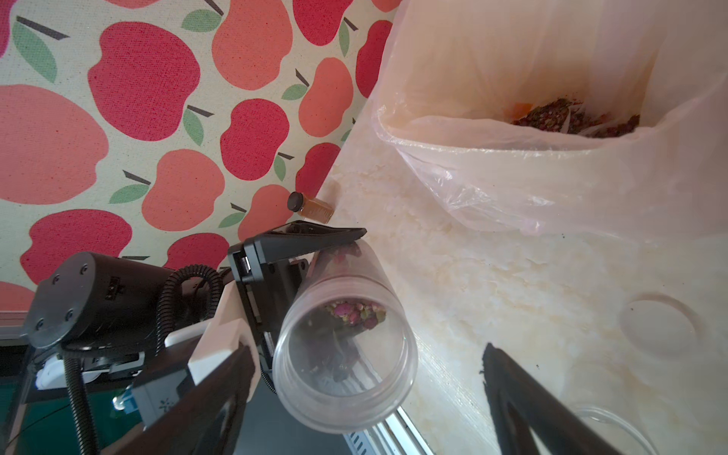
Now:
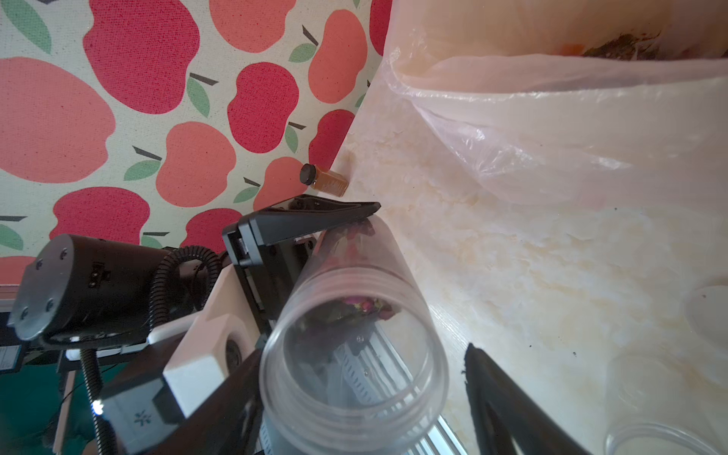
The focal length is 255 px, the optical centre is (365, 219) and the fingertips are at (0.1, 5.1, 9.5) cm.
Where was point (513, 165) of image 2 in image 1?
[473, 199]
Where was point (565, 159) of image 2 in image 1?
[510, 197]
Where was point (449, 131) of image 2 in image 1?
[424, 171]
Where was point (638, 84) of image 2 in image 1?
[547, 149]
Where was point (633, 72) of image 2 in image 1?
[544, 141]
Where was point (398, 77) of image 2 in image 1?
[384, 128]
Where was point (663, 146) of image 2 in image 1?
[572, 190]
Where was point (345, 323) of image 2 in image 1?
[333, 335]
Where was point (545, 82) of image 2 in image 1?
[490, 142]
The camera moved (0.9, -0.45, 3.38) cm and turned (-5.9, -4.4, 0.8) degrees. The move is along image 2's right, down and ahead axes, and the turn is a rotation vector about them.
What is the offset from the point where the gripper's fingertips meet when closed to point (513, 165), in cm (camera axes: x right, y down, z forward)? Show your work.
Match in image 1: (473, 199)
Lens distortion: small
Without the rotation = (473, 199) rotated by (5.9, 4.4, -0.8) degrees = (498, 169)
Shift in x = 498 − 513 = -15 px
Pixels from centre = 498 − 365 = 133 px
Depth = (focal length × move right − pixels from centre × move ahead) / shift = (255 × 0.9 − 133 × 3.38) / (-15) = (229.5 − 449.54) / (-15) = -220.04 / (-15) = 14.7 cm
Right of the camera ≈ 8.5 cm
Down from the camera ≈ -2.9 cm
Offset = (right, down, depth) − fingertips = (8.5, -2.9, 14.7) − (0.1, 5.1, 9.5) = (8.4, -8.0, 5.2) cm
Between the fingers? no
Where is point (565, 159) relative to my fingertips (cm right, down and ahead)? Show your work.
Match in image 1: (510, 197)
Lens distortion: small
Without the rotation = (510, 197) rotated by (5.9, 4.4, -0.8) degrees = (539, 166)
Shift in x = 539 − 565 = -26 px
Pixels from centre = 539 − 365 = 174 px
Depth = (focal length × move right − pixels from centre × move ahead) / shift = (255 × 0.9 − 174 × 3.38) / (-26) = (229.5 − 588.12) / (-26) = -358.62 / (-26) = 13.8 cm
Right of the camera ≈ 10.8 cm
Down from the camera ≈ -3.0 cm
Offset = (right, down, depth) − fingertips = (10.8, -3.0, 13.8) − (0.1, 5.1, 9.5) = (10.7, -8.1, 4.3) cm
Between the fingers? no
